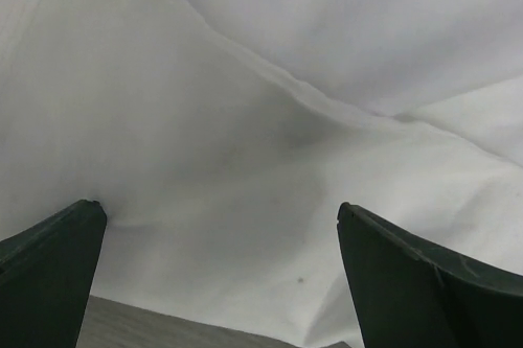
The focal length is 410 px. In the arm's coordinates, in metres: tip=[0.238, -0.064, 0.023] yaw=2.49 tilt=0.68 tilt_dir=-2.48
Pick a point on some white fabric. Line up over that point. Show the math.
White fabric: at (76, 79)
Where the gripper would land: (212, 204)
Gap right in the image ≈ -0.047 m
Gap up in the image ≈ 0.048 m
Image right, in the arm's axes = (cos(yaw), sin(yaw)) = (cos(2.49), sin(2.49)) = (-0.795, 0.606)
Image up, in the arm's axes = (-sin(yaw), cos(yaw)) = (-0.606, -0.795)
Move = gap right · image right + gap up · image up = -0.047 · (-0.795, 0.606) + 0.048 · (-0.606, -0.795) = (0.008, -0.067) m
Goal = tip + move = (0.238, -0.064) + (0.008, -0.067) = (0.246, -0.131) m
Length of the move = √(0.008² + (-0.067)²) = 0.067 m
Lined up to begin with (within 0.02 m)? 0.067 ≥ 0.02, so no
